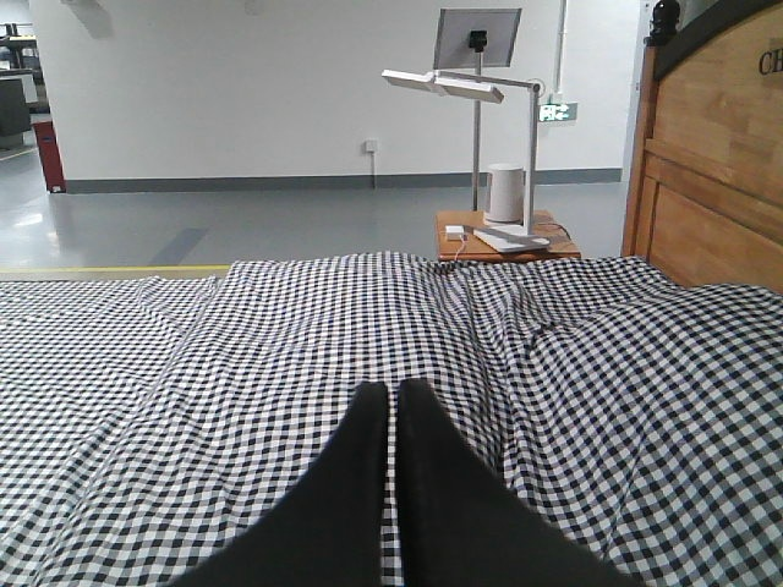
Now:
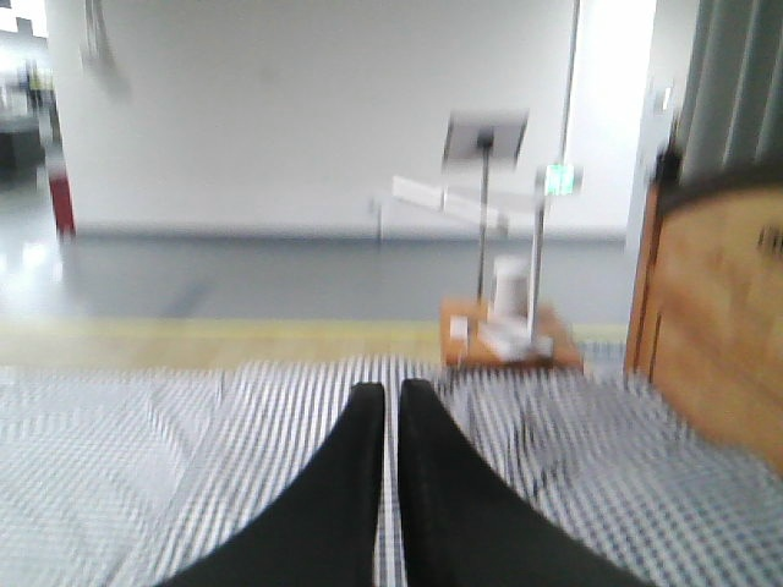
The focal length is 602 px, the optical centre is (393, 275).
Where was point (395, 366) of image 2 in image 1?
[391, 258]
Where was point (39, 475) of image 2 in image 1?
[33, 358]
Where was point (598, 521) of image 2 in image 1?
[596, 348]
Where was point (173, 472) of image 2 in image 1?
[169, 351]
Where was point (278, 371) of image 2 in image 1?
[272, 265]
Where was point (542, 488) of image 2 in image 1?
[540, 334]
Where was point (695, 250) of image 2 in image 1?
[693, 100]
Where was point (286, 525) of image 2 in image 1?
on the gripper
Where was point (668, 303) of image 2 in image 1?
[666, 173]
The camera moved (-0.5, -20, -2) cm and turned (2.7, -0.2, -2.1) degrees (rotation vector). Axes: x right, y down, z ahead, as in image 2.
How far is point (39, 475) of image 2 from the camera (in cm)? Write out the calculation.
Same point in image 1: (33, 358)
Lens distortion: small
Without the rotation = (33, 358) rotated by (-2.7, 0.2, 2.1) degrees = (30, 374)
Parallax in y = 374 - 475 = -101 px
Pixels from centre = 374 - 275 = 99 px
Depth = (focal length * move down - pixels from centre * move ahead) / parallax = (602 * (-20) - 99 * (-2)) / (-101) = (-12040 - (-198)) / (-101) = -11842 / (-101) = 117.2 cm
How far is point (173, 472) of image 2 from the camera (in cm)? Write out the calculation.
Same point in image 1: (169, 351)
Lens distortion: small
Without the rotation = (169, 351) rotated by (-2.7, 0.2, 2.1) degrees = (167, 372)
Parallax in y = 372 - 472 = -100 px
Pixels from centre = 372 - 275 = 97 px
Depth = (focal length * move down - pixels from centre * move ahead) / parallax = (602 * (-20) - 97 * (-2)) / (-100) = (-12040 - (-194)) / (-100) = -11846 / (-100) = 118.5 cm
